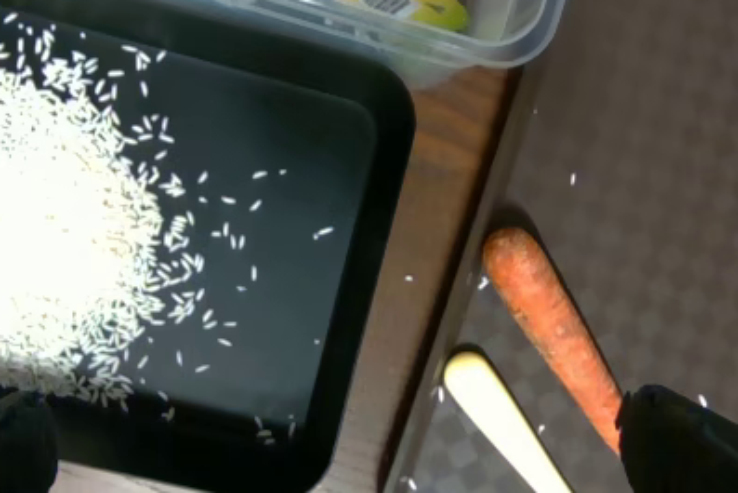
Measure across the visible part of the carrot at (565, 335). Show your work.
True size ~ 2.5 cm
Endpoints: (540, 352), (584, 324)
Apparent size = sqrt((584 - 540)**2 + (352 - 324)**2) = 52 px
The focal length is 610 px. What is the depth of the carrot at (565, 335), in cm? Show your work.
Distance = focal length * true size / apparent size = 610 * 2.5 / 52 = 29.3 cm
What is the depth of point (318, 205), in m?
0.28
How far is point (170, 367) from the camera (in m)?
0.28
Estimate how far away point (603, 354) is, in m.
0.30
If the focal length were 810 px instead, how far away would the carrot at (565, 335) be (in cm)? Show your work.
Distance = focal length * true size / apparent size = 810 * 2.5 / 52 = 38.9 cm
